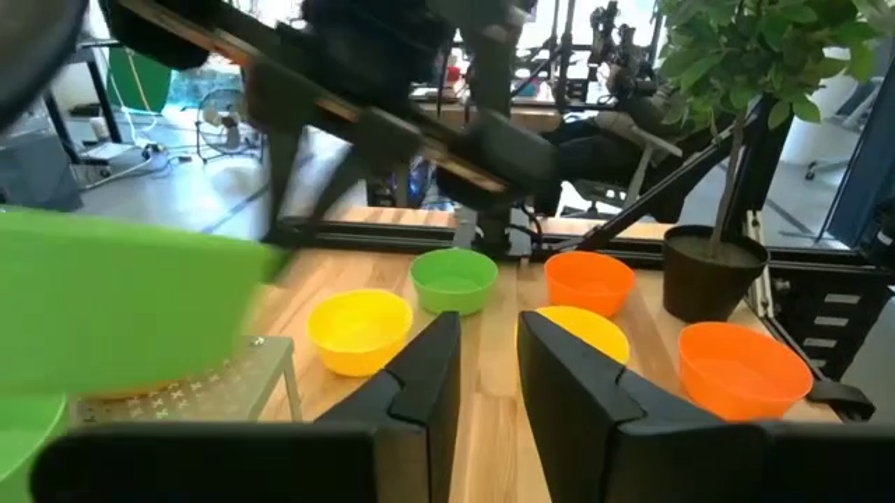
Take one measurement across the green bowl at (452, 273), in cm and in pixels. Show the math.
Physical span: about 11.1 cm
Opposite edges: (414, 281), (494, 281)
Span in pixels = 494 - 414 = 80 px
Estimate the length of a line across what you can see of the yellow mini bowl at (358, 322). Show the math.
Physical span: about 11.6 cm
Opposite edges: (320, 352), (409, 305)
Span in pixels = sqrt((409 - 320)^2 + (352 - 305)^2) = 101 px
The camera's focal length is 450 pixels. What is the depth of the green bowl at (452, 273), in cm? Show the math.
Distance = focal length * physical span / span in pixels = 450 * 11.1 / 80 = 62.4 cm
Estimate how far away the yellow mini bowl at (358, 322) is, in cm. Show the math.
Distance = focal length * physical span / span in pixels = 450 * 11.6 / 101 = 51.7 cm
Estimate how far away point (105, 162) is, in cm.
399.5
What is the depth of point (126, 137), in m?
4.373
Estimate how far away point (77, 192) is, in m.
3.230
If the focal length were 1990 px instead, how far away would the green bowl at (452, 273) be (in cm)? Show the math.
Distance = focal length * physical span / span in pixels = 1990 * 11.1 / 80 = 276.1 cm
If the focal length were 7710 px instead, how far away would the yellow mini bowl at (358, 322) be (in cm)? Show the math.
Distance = focal length * physical span / span in pixels = 7710 * 11.6 / 101 = 885.5 cm
